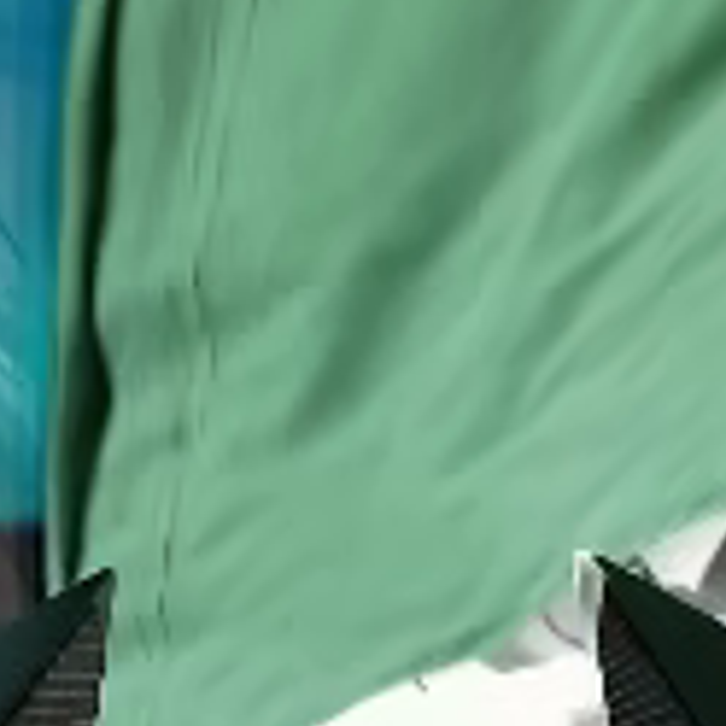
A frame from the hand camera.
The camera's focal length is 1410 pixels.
From the camera, how far is the surface at (611, 465)?
0.459 m.

farther from camera: the surface at (125, 330) or the surface at (430, 570)?
The surface at (430, 570).

Quick one: depth of the surface at (594, 295)?
0.388 m.

Tell me the distance between the surface at (594, 295) and the surface at (617, 272).
0.009 m.

Find the distance between the surface at (611, 465) and the surface at (430, 570).
0.087 m.

distance from camera to the surface at (219, 266)?
0.279 m.

